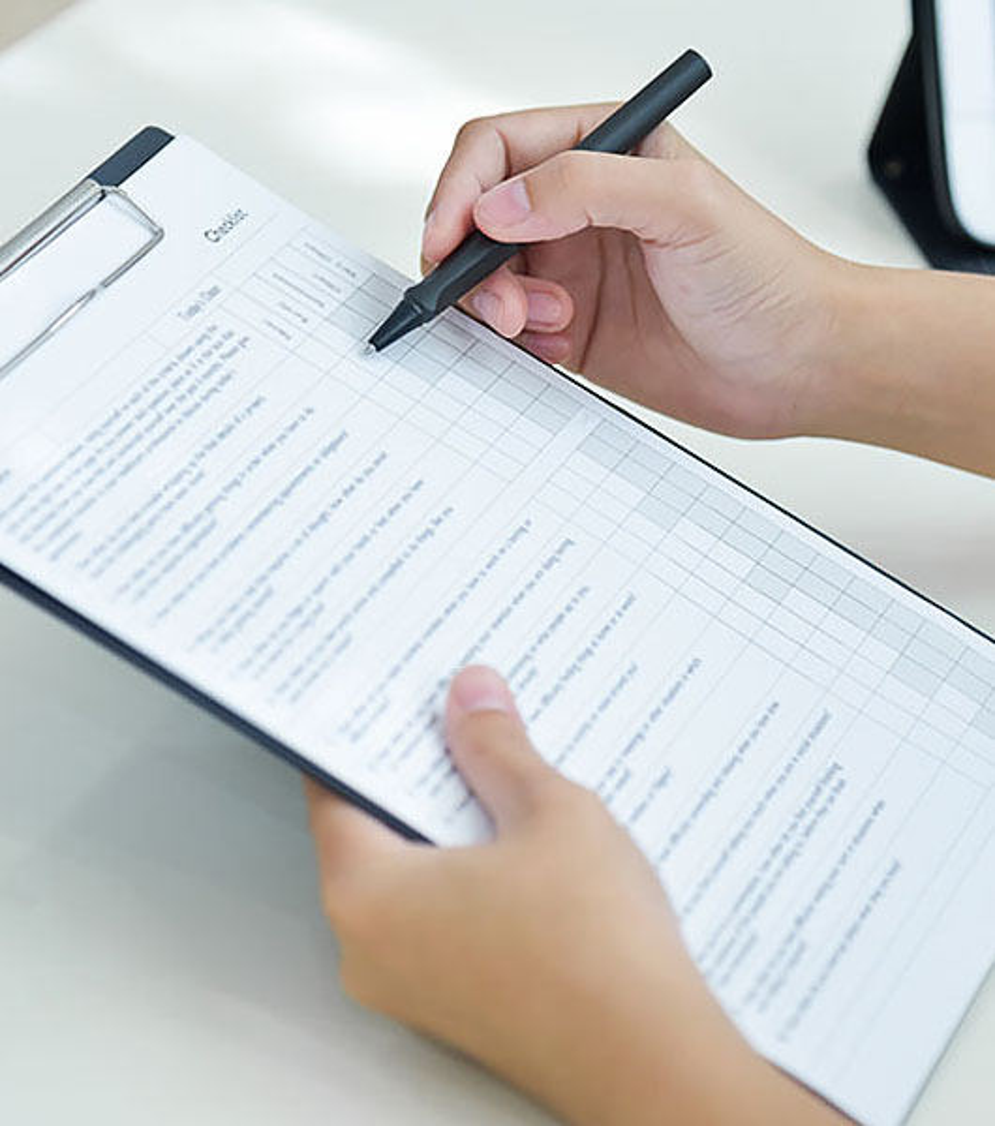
Seen from the camera, the pen at (498,254) lies at a depth of 75.4 cm.
Measured from the camera, point (100,306) is 69.1 cm away.
A string stretched from the pen at (498,254) to point (66,471) would measure 16.4 cm.
The z-distance from the camera to point (545,851) is 62.3 cm.
